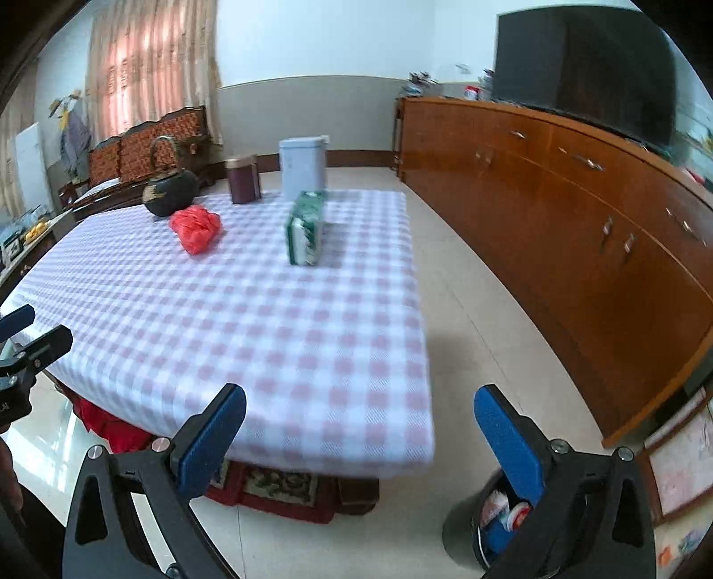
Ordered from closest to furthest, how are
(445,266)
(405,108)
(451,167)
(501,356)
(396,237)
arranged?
1. (396,237)
2. (501,356)
3. (445,266)
4. (451,167)
5. (405,108)

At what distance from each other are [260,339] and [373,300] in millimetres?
118

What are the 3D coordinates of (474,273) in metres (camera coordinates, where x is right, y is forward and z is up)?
(0.516, 1.146, 0.149)

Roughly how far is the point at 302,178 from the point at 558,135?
33.59 inches

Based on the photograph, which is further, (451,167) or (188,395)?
(451,167)

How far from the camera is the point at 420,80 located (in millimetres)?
1739

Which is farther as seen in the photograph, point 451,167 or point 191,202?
point 451,167

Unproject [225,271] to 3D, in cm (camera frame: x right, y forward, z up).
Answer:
(-17.2, 31.9, 4.5)

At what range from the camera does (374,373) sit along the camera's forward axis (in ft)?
0.70

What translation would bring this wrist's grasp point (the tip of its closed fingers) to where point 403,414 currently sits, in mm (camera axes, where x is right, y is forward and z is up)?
(31, 56, -41)

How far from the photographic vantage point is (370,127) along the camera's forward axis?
7.365 ft

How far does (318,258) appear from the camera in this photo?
33.8 cm

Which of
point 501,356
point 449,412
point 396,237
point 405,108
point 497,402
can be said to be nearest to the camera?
point 497,402

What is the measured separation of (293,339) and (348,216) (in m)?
0.28

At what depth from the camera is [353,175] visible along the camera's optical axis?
7.421 ft

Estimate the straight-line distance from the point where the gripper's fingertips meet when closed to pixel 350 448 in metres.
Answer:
0.07

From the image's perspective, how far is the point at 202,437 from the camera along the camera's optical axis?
6.9 cm

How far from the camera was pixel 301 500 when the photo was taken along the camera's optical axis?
0.40 meters

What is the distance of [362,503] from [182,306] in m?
0.41

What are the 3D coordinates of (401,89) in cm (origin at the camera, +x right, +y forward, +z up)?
(40.2, 198.7, 207.9)

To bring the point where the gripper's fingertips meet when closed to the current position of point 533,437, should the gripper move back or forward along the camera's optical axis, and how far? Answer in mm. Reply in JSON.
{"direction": "back", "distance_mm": 62}

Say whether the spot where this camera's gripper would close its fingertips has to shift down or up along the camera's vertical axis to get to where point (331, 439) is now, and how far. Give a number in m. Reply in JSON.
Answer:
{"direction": "down", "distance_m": 0.055}

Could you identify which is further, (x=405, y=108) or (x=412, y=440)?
(x=405, y=108)

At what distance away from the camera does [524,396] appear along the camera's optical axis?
2.234ft

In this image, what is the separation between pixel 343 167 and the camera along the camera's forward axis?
2.48m

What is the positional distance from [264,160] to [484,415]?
9.293ft

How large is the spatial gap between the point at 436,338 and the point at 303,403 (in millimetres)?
721
